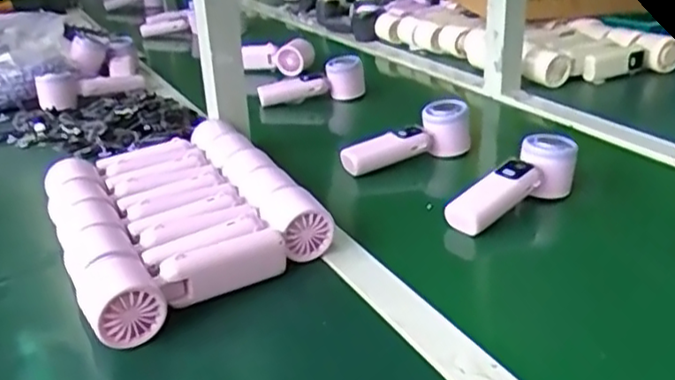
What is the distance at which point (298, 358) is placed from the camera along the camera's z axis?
1.828 feet

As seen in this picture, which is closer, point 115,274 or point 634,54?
point 115,274

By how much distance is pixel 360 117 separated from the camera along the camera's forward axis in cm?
108.0

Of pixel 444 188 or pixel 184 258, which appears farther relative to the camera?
pixel 444 188

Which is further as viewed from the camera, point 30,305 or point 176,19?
point 176,19

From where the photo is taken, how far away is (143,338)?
20.28 inches

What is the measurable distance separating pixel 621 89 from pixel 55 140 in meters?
0.855

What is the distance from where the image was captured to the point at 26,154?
37.96 inches

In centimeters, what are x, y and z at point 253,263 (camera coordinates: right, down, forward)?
(-7.1, 6.2, 56.2)

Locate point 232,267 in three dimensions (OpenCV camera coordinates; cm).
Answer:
(-8.6, 6.4, 55.1)

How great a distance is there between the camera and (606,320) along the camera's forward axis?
0.947m

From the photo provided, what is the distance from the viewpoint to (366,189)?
31.70 inches

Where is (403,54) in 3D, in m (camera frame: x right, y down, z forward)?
(0.124, -0.256, 1.264)

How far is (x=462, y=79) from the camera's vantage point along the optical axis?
3.820 feet

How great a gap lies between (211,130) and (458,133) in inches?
11.40

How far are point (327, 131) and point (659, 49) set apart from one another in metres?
0.530

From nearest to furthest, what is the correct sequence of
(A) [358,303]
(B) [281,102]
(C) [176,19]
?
(A) [358,303], (B) [281,102], (C) [176,19]

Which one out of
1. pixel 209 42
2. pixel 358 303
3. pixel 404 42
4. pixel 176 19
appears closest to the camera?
pixel 358 303

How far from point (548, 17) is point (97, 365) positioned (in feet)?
3.193

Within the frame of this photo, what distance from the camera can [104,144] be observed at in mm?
883

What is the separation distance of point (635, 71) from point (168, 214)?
0.787 m

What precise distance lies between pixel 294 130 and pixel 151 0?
0.767 m

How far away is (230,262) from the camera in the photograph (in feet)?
1.801
